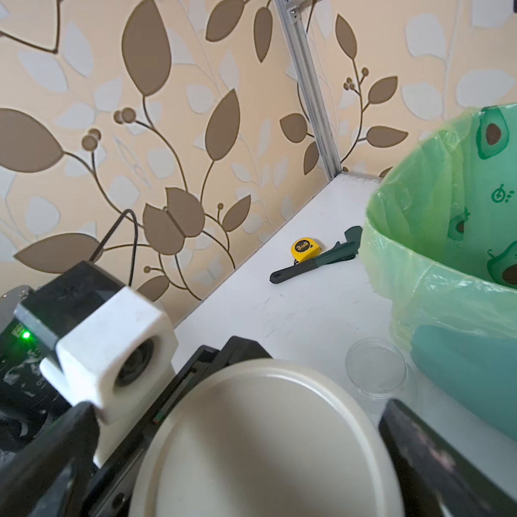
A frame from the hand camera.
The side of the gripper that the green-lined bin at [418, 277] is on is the right.
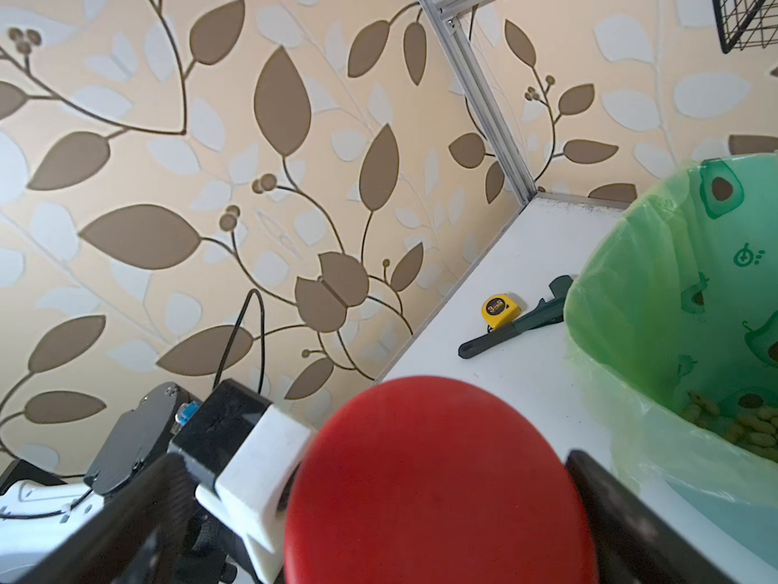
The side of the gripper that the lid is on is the right.
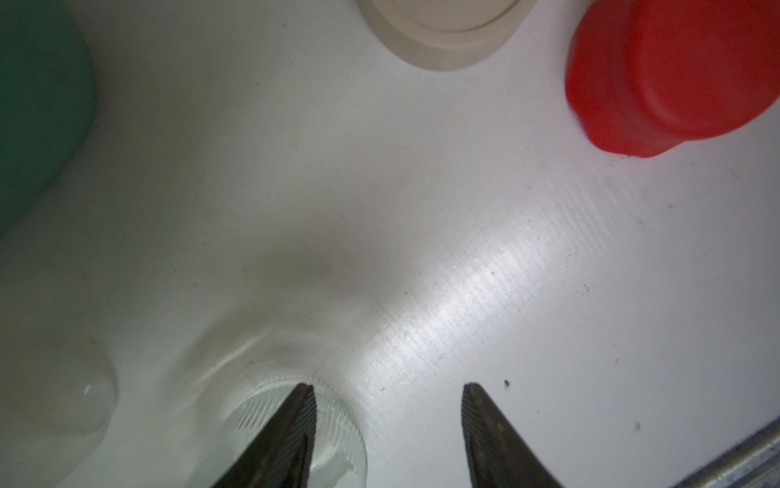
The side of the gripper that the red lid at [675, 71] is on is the right.
